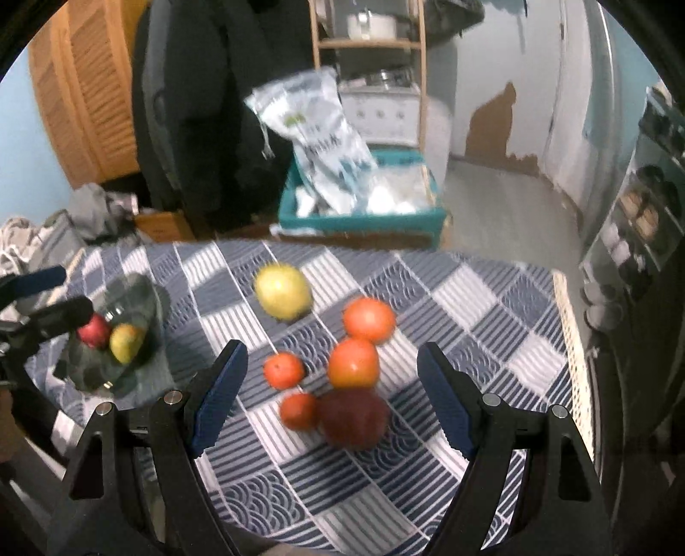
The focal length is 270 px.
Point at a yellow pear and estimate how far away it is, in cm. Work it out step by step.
Position in the image: (283, 291)
Opposite edges: (266, 264), (300, 318)
Apparent size = √((300 − 266)² + (318 − 264)²) = 64 px
Real size ≈ 8.2 cm
Distance = focal length × real size ÷ apparent size = 270 × 8.2 ÷ 64 = 34.6 cm
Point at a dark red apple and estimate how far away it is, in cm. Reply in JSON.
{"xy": [349, 417], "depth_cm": 21.6}
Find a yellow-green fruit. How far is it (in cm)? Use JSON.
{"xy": [124, 342], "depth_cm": 28.4}
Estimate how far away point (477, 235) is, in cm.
97.7
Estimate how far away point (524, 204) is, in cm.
109.4
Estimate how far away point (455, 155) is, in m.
1.382
